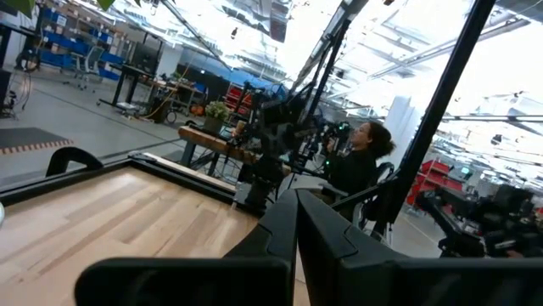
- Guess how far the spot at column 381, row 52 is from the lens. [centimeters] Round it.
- Maybe 501 cm.
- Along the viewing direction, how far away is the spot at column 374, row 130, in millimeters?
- 2153 mm.
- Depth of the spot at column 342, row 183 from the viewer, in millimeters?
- I'd say 2096 mm.
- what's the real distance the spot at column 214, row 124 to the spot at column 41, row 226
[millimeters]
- Somewhere around 1668 mm.
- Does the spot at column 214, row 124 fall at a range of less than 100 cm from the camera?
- Nope.
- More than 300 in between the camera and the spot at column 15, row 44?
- Nope.
